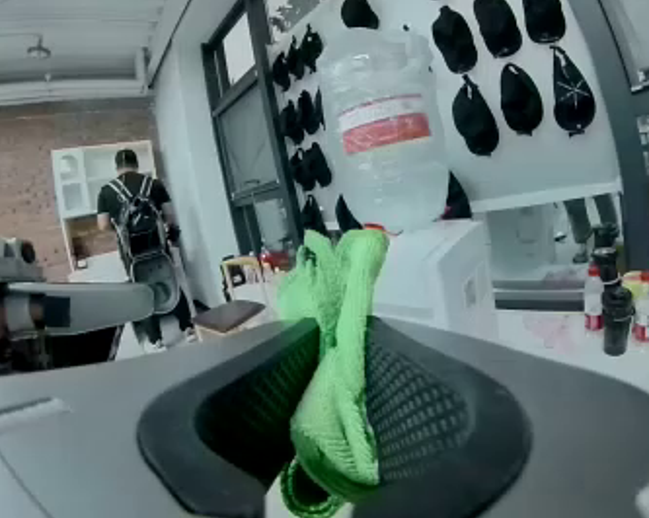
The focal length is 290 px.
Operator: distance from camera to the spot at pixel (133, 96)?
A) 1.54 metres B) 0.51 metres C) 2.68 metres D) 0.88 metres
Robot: C
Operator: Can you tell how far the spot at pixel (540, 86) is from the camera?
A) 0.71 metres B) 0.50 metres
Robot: A
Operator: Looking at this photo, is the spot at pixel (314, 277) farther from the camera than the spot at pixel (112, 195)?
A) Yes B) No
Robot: B
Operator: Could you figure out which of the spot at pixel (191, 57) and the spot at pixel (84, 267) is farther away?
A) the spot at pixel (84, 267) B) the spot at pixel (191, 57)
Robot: A
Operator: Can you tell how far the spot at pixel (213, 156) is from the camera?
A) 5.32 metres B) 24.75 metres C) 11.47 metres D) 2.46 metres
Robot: D
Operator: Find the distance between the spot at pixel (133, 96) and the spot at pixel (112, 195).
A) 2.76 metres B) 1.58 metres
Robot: B
